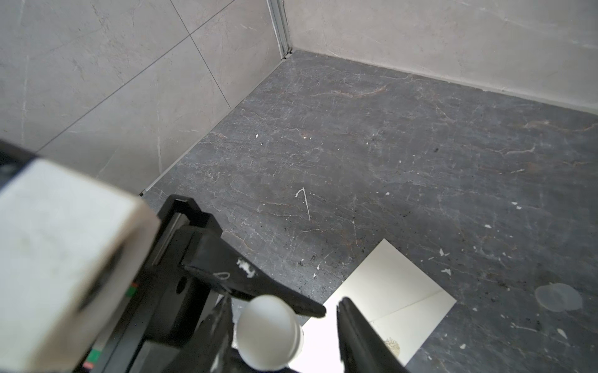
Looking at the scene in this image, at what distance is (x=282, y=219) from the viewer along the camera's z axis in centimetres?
40.1

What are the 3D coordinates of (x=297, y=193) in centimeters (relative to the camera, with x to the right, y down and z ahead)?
(2.3, 1.2, 42.1)

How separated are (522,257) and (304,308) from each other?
1.134ft

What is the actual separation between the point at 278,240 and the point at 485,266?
0.299m

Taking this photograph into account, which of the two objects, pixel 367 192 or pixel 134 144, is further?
pixel 134 144

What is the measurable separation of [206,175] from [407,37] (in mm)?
559

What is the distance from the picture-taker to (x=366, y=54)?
56.1 centimetres

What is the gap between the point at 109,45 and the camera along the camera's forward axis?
45.0cm

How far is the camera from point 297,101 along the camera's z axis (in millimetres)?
561

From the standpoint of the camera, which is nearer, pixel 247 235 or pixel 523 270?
pixel 523 270

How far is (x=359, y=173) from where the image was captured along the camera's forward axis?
404mm

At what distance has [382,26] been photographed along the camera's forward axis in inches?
19.54

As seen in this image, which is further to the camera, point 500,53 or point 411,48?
point 411,48

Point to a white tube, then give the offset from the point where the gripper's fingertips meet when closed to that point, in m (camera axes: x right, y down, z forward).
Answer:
(267, 325), offset (-0.006, -0.001, -0.014)

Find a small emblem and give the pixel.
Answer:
[393, 347]

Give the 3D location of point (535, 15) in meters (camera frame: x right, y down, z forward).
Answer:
(0.399, -0.256, 0.336)

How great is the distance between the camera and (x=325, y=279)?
0.328 metres

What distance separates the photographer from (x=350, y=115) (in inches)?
19.06

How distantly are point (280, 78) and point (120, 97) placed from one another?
41.8 cm
